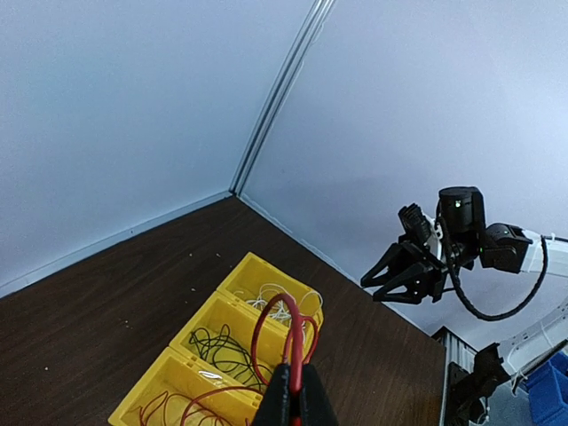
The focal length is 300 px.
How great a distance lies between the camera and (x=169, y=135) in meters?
0.497

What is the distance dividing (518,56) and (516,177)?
276 millimetres

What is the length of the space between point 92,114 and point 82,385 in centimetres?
36.0

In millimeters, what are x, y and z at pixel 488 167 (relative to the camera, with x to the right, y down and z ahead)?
(439, -122, 561)

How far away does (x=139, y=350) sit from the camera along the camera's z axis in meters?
0.359

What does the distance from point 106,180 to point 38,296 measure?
0.218 m

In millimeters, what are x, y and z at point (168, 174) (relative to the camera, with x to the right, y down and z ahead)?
(-248, -96, 561)

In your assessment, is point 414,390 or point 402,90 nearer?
point 414,390

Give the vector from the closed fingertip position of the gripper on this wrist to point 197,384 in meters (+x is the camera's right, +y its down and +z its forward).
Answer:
(-0.115, 0.144, 0.220)

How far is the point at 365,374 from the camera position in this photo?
498mm

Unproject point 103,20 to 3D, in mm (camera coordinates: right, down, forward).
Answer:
(-229, -245, 257)

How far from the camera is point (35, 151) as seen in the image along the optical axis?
0.913ft

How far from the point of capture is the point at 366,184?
69.7 centimetres

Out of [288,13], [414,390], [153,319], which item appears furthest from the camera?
[288,13]

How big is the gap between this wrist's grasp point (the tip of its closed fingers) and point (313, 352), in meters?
0.442

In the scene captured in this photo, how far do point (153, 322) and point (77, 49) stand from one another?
0.393 m

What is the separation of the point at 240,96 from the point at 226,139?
0.363ft

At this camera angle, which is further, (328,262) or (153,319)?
(328,262)

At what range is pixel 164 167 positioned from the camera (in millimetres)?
538

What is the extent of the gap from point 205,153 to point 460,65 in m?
0.600

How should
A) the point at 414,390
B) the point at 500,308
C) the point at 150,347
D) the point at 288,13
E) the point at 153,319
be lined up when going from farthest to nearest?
the point at 500,308 > the point at 288,13 > the point at 414,390 > the point at 153,319 > the point at 150,347

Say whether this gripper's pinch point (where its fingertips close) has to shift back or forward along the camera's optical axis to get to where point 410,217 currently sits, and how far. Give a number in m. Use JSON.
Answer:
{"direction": "forward", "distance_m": 0.262}

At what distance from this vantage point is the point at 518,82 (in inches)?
18.60

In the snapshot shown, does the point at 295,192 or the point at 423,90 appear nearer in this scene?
the point at 423,90

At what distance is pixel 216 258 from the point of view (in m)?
0.582

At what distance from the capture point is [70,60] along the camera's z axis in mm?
254

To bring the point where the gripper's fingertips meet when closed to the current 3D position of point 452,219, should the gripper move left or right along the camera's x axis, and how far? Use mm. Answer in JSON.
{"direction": "right", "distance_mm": 239}
